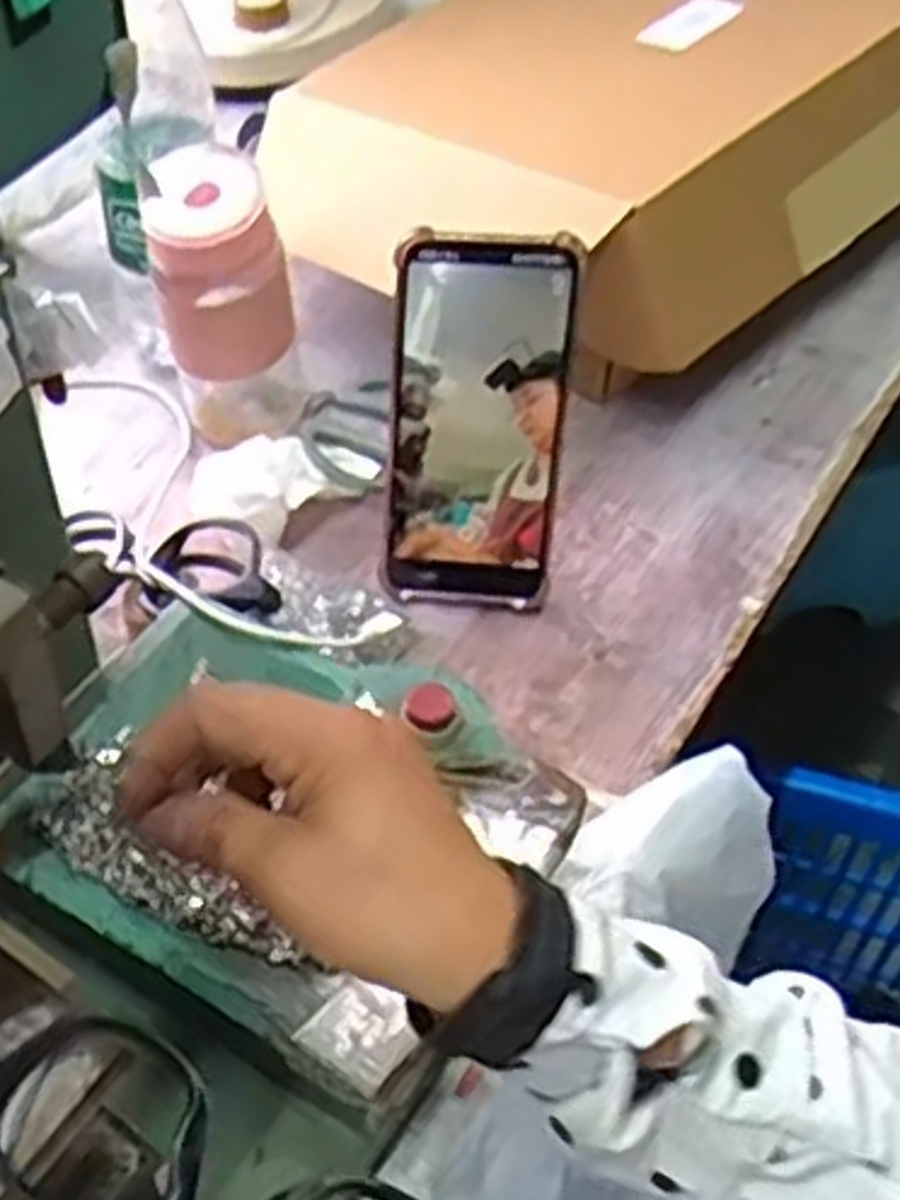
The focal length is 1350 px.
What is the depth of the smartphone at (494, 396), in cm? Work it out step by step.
Edges: (489, 237), (465, 604)
True span across the view: about 16.7 cm
Span in the image = sqrt((489 - 465)^2 + (604 - 237)^2) = 368 px
Distance = focal length * true span / span in the image = 1350 * 16.7 / 368 = 61.3 cm
